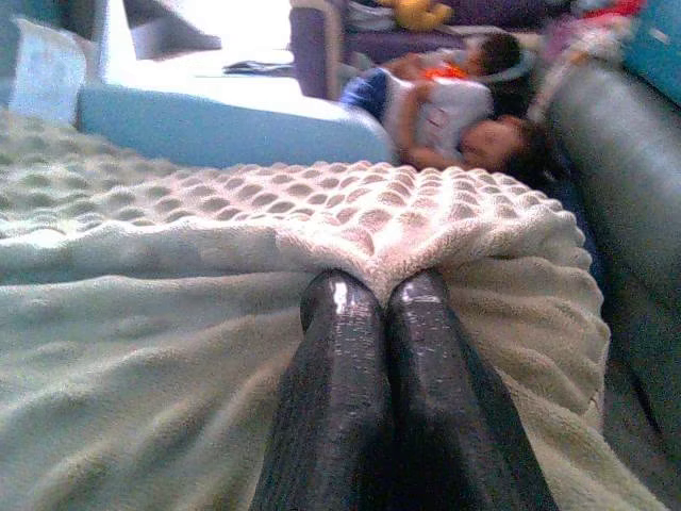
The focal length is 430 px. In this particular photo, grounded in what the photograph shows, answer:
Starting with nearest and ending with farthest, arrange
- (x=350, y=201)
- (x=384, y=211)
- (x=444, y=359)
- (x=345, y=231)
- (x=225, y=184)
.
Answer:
(x=444, y=359) → (x=345, y=231) → (x=384, y=211) → (x=350, y=201) → (x=225, y=184)

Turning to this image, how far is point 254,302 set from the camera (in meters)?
0.11

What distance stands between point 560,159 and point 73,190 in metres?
1.03

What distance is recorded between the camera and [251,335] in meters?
0.10

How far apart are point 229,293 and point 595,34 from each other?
52.74 inches

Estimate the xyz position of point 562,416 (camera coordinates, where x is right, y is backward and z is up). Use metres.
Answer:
(0.045, -0.088, -0.034)

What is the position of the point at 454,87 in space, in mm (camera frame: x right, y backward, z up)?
(269, -1020, 395)

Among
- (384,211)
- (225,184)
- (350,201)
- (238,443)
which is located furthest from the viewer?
(225,184)

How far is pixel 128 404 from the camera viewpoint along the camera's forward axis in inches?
3.50

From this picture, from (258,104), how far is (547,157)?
2.691 ft

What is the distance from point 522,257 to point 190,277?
3.75 inches

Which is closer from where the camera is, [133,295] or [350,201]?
[133,295]

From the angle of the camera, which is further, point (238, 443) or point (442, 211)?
point (442, 211)

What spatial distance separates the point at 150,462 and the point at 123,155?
0.762ft

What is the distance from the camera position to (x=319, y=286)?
8.5 cm

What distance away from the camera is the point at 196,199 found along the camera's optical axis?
0.19 metres

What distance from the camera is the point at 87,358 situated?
0.338 ft

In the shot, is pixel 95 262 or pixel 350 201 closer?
pixel 95 262

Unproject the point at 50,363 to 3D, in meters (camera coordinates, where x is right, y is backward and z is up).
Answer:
(-0.069, -0.101, -0.026)

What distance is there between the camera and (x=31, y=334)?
0.11 m

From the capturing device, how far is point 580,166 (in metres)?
0.94

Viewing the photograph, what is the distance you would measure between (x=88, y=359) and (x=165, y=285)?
0.02 meters

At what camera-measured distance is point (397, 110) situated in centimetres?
106.6
